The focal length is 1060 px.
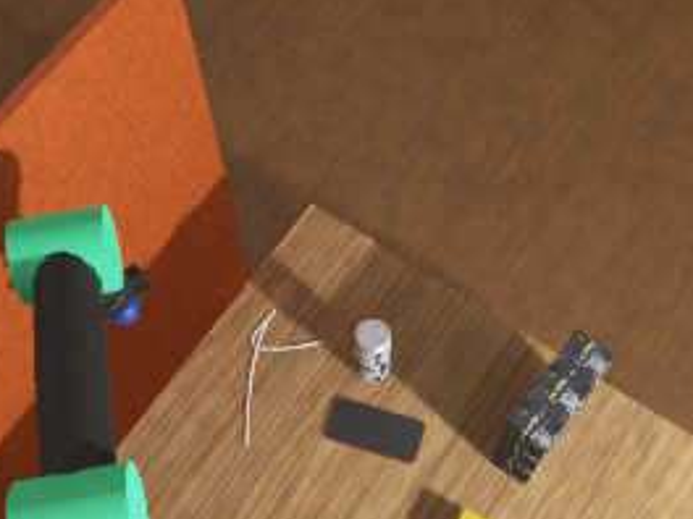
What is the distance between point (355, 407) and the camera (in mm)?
1576

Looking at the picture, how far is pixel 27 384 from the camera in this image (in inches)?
65.72

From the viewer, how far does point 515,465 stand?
1473 mm

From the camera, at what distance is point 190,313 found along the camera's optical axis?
2.11 meters

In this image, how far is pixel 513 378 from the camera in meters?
1.60

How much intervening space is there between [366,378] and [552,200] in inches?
48.52

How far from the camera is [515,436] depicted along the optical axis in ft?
4.52

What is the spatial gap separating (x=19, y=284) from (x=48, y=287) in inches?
2.27

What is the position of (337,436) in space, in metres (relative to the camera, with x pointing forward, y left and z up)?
(1.557, 0.013, -0.264)

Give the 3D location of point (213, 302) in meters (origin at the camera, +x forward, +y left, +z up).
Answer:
(2.193, 0.275, -0.092)

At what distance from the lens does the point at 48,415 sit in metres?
1.02

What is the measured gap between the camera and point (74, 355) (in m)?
1.07

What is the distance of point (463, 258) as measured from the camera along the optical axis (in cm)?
260.8

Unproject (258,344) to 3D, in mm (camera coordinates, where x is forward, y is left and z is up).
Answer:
(1626, 136, -133)

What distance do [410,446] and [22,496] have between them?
2.375ft
